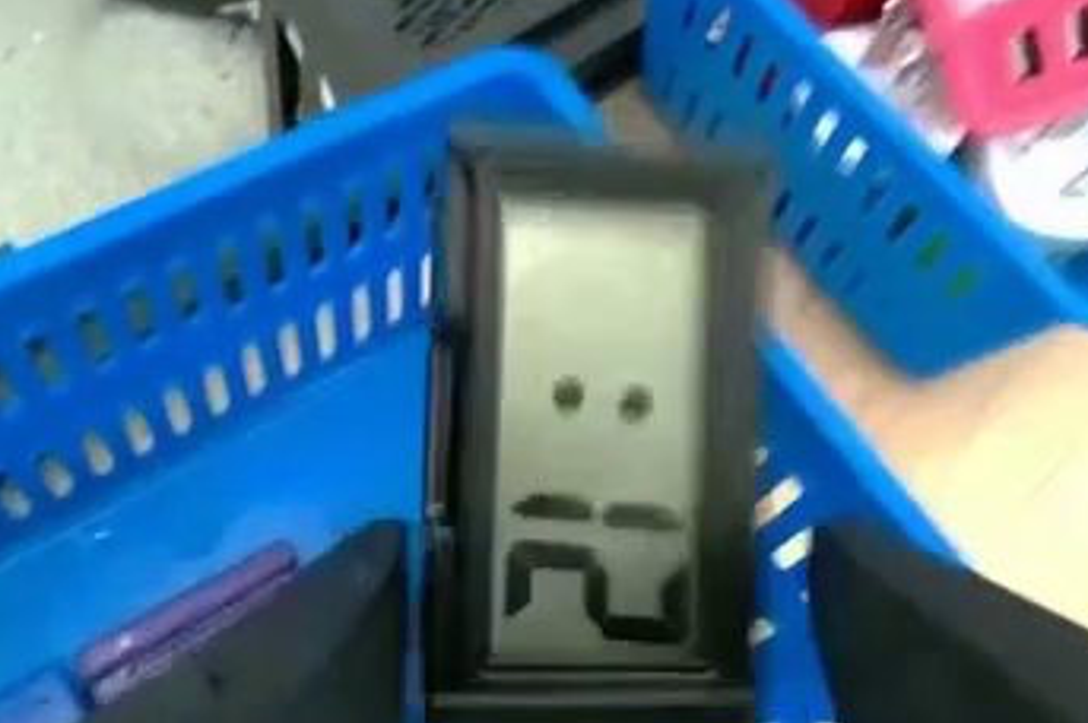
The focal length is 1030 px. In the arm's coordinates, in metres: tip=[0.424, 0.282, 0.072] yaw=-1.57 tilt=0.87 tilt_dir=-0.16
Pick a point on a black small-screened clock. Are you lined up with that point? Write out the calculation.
Black small-screened clock: at (585, 474)
Where the gripper would land, going straight down: (605, 552)
Error right in the picture ≈ -0.006 m
Error up in the picture ≈ 0.002 m
Picture right, in the arm's axes = (cos(yaw), sin(yaw)) = (cos(-1.57), sin(-1.57)) = (0.001, -1.000)
Picture up, in the arm's axes = (-sin(yaw), cos(yaw)) = (1.000, 0.001)
Move = error right × picture right + error up × picture up = -0.006 × (0.001, -1.000) + 0.002 × (1.000, 0.001) = (0.002, 0.006) m
Target = tip + move = (0.424, 0.282) + (0.002, 0.006) = (0.426, 0.288) m
Distance to move = √(0.002² + 0.006²) = 0.006 m
Lined up (within 0.02 m)? 0.006 < 0.02, so yes
